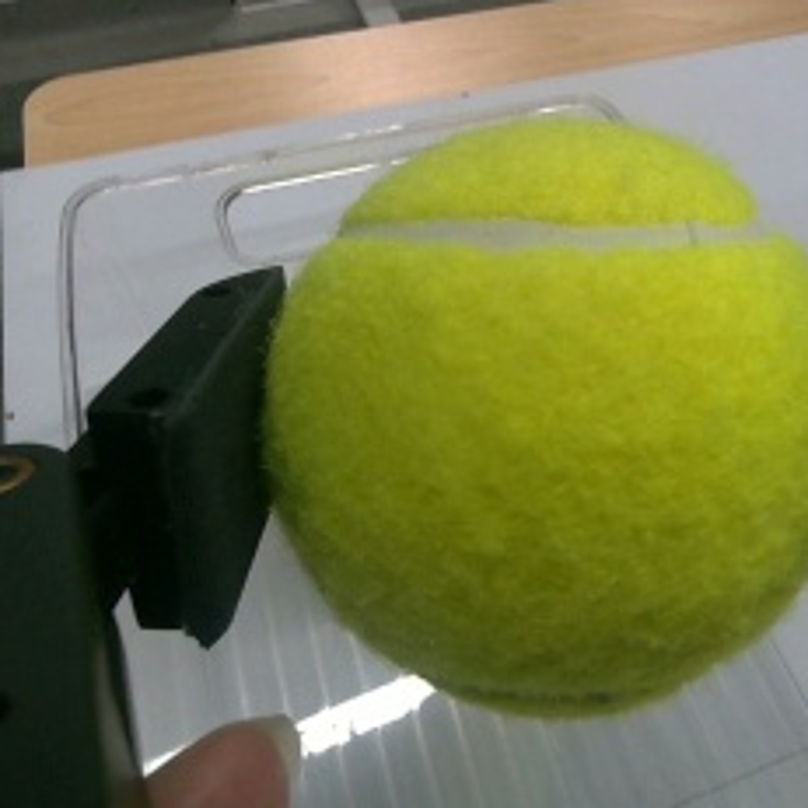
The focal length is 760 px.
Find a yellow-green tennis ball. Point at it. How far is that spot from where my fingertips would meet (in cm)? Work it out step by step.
Where the fingertips would meet: at (526, 355), depth ≈ 10.8 cm
Yellow-green tennis ball: at (557, 410), depth ≈ 7.3 cm
Forward = object depth − fingertip depth = 7.3 − 10.8 = -3.5 cm
Right of the fingertips ≈ 0.1 cm
Down from the fingertips ≈ 0.7 cm
Total distance = √(forward² + right² + down²) = √((-3.5)² + 0.1² + 0.7²) = 3.6 cm
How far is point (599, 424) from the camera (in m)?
0.072
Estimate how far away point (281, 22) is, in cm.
162.1
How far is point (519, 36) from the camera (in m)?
0.429
